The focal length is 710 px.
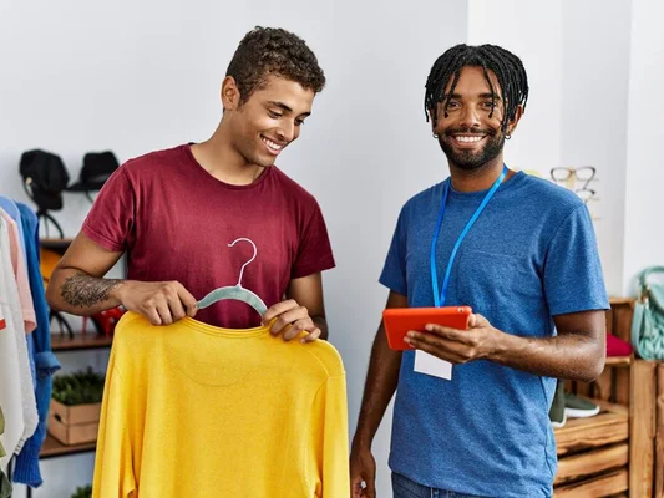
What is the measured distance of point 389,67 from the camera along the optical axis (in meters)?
2.39

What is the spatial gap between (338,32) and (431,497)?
172 cm

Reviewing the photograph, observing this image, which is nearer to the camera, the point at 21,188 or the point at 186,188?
the point at 186,188

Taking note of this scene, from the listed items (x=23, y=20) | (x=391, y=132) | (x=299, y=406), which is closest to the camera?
(x=299, y=406)

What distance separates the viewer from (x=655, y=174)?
9.43 feet

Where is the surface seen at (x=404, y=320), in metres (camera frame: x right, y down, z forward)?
(0.13, 0.13, 1.31)

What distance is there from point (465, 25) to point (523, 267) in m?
0.97

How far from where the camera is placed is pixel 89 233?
1.58 meters

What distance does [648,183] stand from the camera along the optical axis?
2.85 m

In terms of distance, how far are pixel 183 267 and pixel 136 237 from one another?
136 mm

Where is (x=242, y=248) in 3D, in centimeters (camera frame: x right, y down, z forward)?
(-21, 0, 164)

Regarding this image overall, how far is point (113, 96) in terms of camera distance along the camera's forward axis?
355cm

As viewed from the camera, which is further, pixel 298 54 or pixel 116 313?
pixel 116 313

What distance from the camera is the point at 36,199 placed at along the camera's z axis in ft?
10.9

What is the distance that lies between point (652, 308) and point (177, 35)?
8.46ft

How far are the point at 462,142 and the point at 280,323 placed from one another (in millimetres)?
579

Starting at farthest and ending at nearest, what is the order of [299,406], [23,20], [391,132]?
[23,20]
[391,132]
[299,406]

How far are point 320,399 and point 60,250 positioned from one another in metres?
2.24

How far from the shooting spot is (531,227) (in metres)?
1.53

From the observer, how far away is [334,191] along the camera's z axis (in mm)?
2632

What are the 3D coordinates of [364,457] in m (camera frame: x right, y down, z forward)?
(0.08, 0.52, 1.77)

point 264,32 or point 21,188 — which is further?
point 21,188

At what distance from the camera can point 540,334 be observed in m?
1.57
